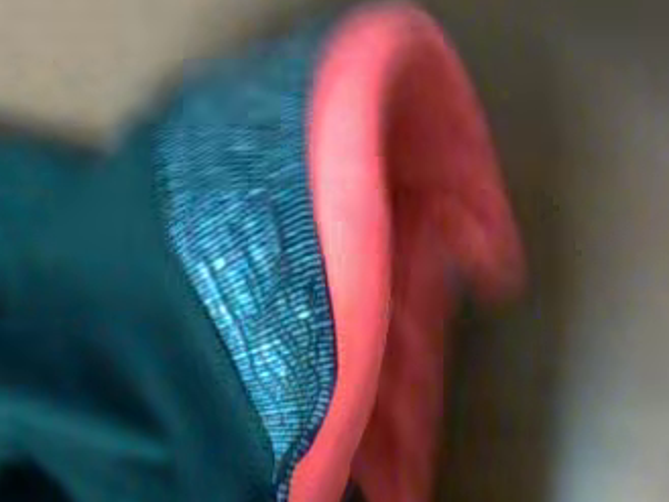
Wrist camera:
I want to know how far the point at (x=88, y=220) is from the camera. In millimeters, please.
204mm
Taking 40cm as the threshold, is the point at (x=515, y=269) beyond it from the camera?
no
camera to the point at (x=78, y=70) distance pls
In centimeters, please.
19.9cm
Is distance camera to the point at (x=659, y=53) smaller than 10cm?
no
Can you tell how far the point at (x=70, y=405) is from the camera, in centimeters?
20.7cm
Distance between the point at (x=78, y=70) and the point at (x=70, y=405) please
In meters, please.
0.105m
